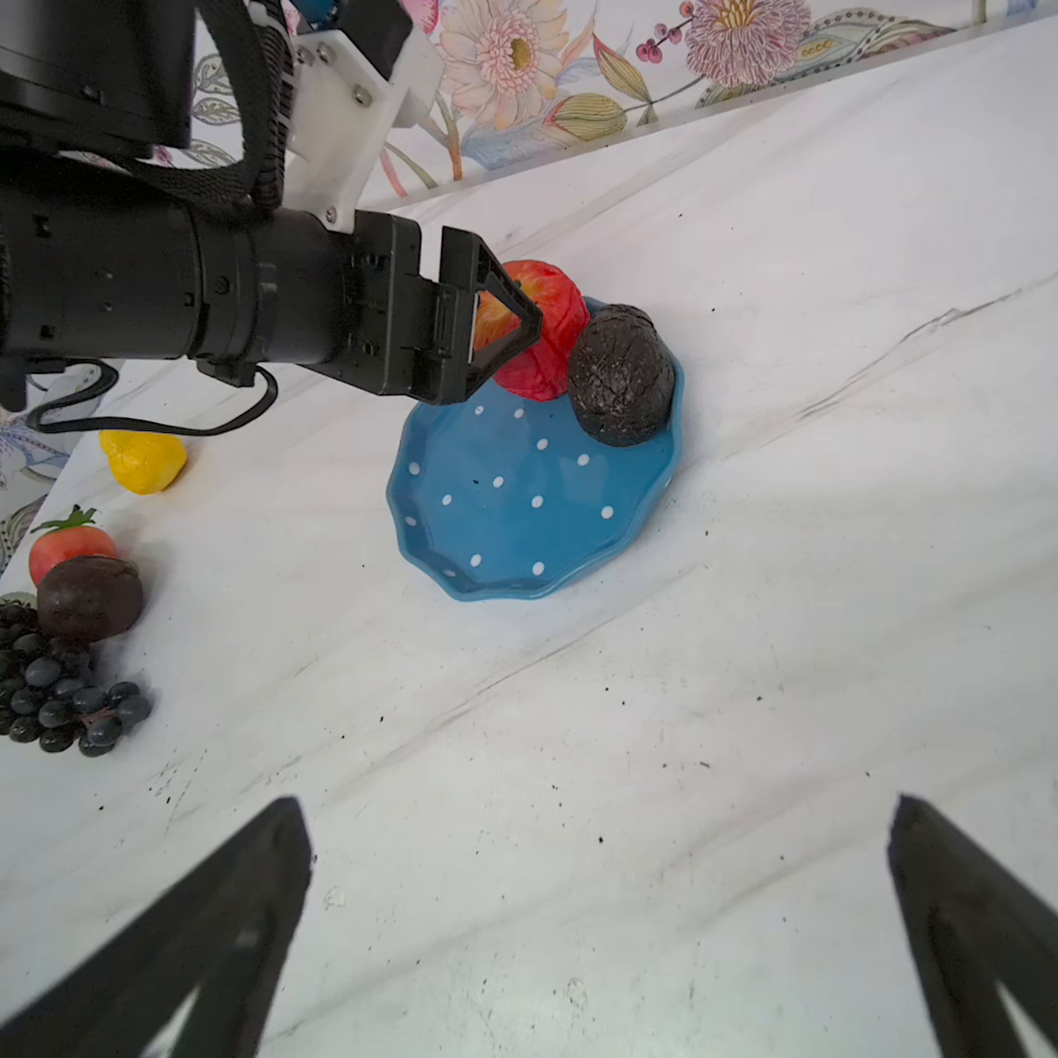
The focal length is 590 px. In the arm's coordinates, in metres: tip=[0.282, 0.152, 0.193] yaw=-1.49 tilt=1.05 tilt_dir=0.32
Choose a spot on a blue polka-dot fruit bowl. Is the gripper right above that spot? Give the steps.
Blue polka-dot fruit bowl: at (529, 494)
Spot straight below the gripper: (770, 874)
Error right in the image ≈ -0.114 m
Error up in the image ≈ 0.183 m
Image right, in the arm's axes = (cos(yaw), sin(yaw)) = (cos(-1.49), sin(-1.49)) = (0.081, -0.997)
Image up, in the arm's axes = (-sin(yaw), cos(yaw)) = (0.997, 0.081)
Move = error right × image right + error up × image up = -0.114 × (0.081, -0.997) + 0.183 × (0.997, 0.081) = (0.173, 0.128) m
Goal = tip + move = (0.282, 0.152) + (0.173, 0.128) = (0.455, 0.280) m
Distance to move = √(0.173² + 0.128²) = 0.215 m
Lined up (within 0.02 m)? 0.215 ≥ 0.02, so no
